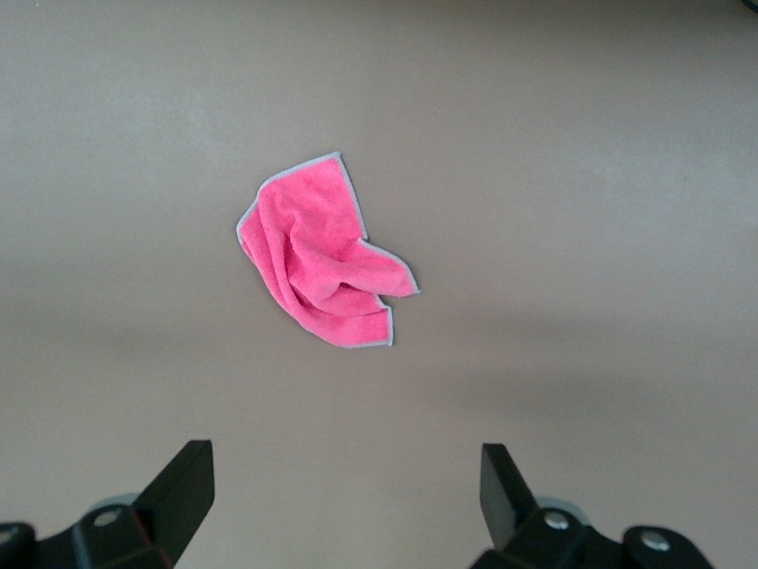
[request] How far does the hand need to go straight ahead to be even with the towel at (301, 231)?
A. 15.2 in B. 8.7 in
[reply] A.
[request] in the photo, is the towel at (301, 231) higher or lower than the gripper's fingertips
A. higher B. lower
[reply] A.
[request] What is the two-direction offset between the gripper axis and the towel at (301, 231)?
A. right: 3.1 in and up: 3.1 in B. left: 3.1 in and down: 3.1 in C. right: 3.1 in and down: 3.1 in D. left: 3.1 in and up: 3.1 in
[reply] D.
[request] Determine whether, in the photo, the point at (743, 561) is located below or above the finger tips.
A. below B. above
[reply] A.
